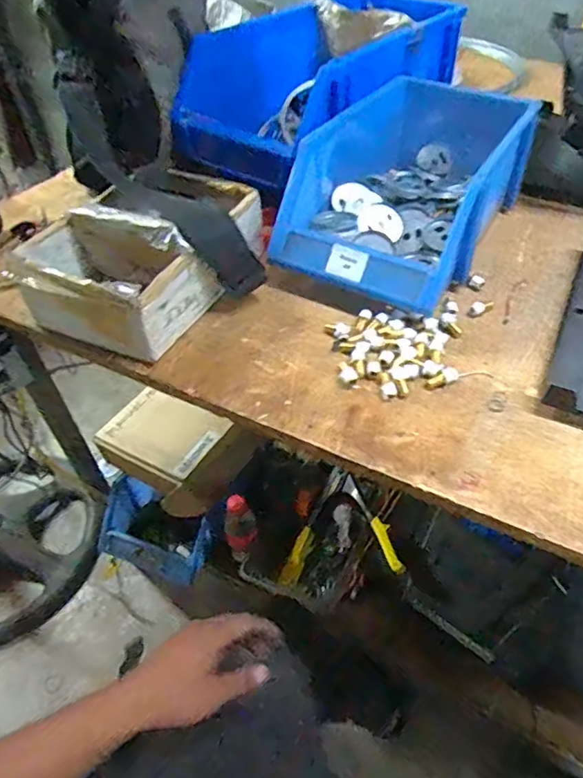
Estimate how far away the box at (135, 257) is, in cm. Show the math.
Edges: (7, 259), (258, 257)
Physical size ≈ 25.9 cm
Size in the image = √((258 − 7)² + (259 − 257)²) = 251 px
Focal length ≈ 540 px
Distance = focal length × physical size / size in the image = 540 × 25.9 / 251 = 55.7 cm
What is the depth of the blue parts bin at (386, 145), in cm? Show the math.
Edges: (437, 83), (365, 299)
Physical size ≈ 26.9 cm
Size in the image = √((437 − 365)² + (299 − 83)²) = 228 px
Distance = focal length × physical size / size in the image = 540 × 26.9 / 228 = 63.7 cm
